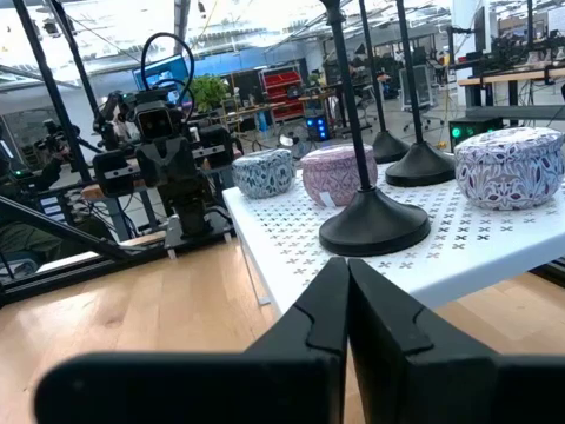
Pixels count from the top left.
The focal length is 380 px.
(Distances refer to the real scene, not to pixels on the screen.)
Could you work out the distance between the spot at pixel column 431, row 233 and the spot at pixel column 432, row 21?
About 522.9 cm
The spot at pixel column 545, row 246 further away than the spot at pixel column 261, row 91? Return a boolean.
False
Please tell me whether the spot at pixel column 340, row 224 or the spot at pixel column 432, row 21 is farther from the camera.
The spot at pixel column 432, row 21
